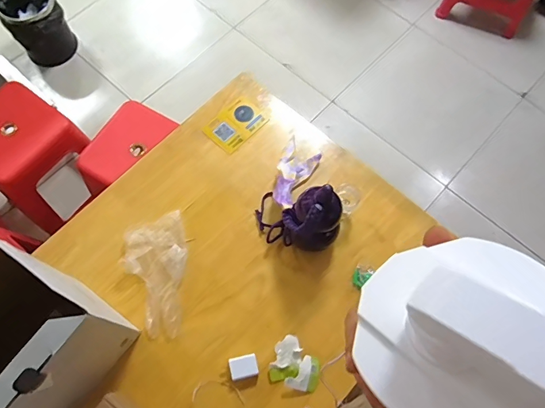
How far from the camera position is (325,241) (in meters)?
0.74

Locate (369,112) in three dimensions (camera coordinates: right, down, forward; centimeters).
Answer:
(49.1, -46.3, 212.7)

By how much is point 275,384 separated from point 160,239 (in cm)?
33.6

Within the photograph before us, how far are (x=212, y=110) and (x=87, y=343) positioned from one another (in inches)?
21.31

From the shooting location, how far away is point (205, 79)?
80.17 inches

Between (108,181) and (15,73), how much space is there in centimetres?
126.5

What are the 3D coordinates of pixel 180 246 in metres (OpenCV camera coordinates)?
(-0.174, 0.081, 0.761)

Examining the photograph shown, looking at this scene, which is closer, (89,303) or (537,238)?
(89,303)

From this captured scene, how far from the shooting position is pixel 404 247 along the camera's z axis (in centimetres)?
80.4

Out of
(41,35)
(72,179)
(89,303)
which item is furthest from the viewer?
(41,35)

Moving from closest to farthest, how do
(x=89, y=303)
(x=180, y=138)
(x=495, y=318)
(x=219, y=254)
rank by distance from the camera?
(x=495, y=318), (x=89, y=303), (x=219, y=254), (x=180, y=138)

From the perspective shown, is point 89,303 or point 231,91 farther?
point 231,91

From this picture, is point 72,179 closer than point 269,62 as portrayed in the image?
Yes

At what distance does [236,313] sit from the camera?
2.360 ft

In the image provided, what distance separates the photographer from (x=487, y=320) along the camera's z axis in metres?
0.19

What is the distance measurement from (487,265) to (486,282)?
1.2cm

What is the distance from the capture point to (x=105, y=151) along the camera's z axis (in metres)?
1.18

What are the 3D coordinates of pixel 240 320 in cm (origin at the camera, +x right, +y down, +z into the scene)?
(-5.7, 21.0, 71.6)

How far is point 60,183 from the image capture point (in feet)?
5.09

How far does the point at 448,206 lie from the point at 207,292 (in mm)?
1327

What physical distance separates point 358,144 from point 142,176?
1.30 meters

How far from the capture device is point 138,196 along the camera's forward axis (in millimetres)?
813

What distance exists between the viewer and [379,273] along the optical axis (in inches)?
11.36
